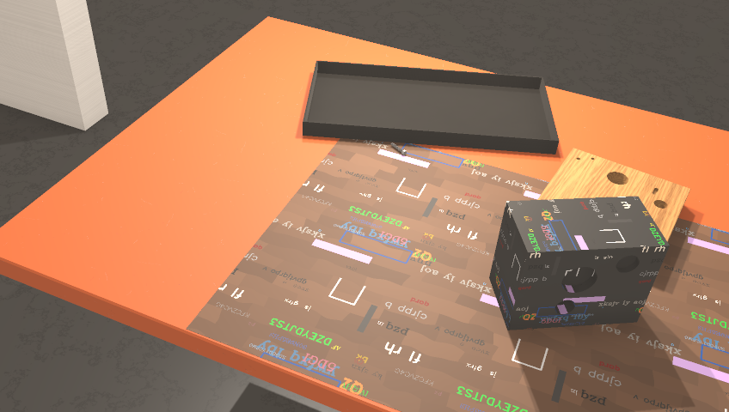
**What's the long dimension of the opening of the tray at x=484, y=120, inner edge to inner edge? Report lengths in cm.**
34.2

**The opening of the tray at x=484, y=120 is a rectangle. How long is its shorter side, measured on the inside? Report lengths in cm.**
16.6

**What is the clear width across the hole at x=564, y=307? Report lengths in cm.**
2.1

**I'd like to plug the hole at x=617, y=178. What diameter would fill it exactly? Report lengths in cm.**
2.7

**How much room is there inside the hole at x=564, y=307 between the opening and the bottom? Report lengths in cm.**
1.2

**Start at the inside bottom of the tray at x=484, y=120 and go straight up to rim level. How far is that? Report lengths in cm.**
2.1

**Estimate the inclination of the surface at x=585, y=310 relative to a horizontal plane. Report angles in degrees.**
90

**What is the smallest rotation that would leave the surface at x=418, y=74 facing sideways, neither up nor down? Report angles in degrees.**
0

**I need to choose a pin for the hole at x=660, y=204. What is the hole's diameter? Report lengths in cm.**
1.6

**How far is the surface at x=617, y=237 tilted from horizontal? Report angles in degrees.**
0

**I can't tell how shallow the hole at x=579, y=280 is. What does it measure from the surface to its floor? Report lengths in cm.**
1.0

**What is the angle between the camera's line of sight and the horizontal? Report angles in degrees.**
40

